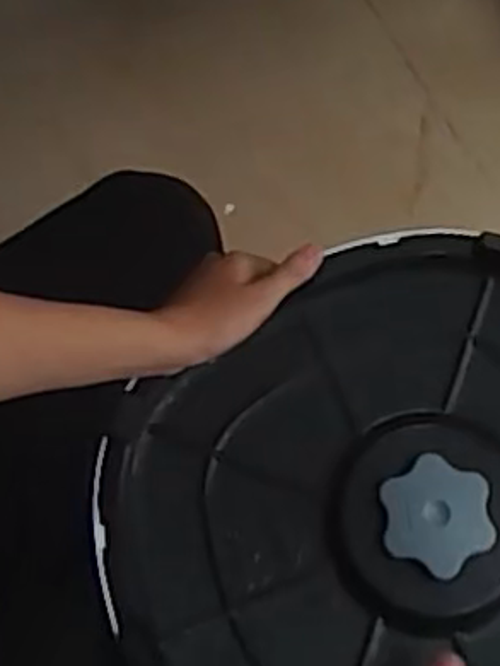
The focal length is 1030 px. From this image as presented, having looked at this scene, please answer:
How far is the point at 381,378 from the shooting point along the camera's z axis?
2.466ft

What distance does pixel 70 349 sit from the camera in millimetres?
634

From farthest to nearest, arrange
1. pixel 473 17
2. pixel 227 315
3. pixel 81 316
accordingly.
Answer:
pixel 473 17 > pixel 227 315 > pixel 81 316

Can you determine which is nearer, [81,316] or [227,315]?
[81,316]

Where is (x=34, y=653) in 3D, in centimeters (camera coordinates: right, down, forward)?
(-13.0, 19.2, 65.3)

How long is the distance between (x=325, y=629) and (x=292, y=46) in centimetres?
88.3

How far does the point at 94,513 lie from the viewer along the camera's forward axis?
0.721m

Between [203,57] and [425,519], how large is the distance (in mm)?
879

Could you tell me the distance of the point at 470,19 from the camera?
1.323 m

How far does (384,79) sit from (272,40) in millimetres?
163

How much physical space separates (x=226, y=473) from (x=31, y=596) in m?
0.155

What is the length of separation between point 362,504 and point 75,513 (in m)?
0.194

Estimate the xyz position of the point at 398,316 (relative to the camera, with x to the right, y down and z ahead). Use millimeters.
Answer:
(108, -12, 756)

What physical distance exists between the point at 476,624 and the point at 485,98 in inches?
32.92

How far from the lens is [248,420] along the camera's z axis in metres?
0.752

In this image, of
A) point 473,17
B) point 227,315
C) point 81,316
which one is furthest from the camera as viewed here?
point 473,17

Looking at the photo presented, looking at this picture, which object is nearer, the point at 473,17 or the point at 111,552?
the point at 111,552

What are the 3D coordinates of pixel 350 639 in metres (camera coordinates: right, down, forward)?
(0.066, 0.198, 0.703)

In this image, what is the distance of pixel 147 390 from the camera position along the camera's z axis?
0.744 metres

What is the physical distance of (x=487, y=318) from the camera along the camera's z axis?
75.1 centimetres

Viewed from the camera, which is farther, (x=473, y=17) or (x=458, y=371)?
(x=473, y=17)

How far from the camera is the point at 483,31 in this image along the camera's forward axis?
1328 millimetres

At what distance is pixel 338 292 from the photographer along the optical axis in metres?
0.761
